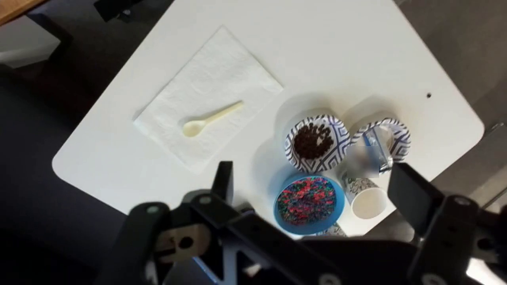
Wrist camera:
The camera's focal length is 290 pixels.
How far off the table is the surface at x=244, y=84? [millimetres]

around 0 millimeters

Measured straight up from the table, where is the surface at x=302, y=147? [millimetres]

around 29 millimeters

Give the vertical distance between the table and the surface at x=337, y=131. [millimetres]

around 36 millimeters

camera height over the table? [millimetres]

around 606 millimeters

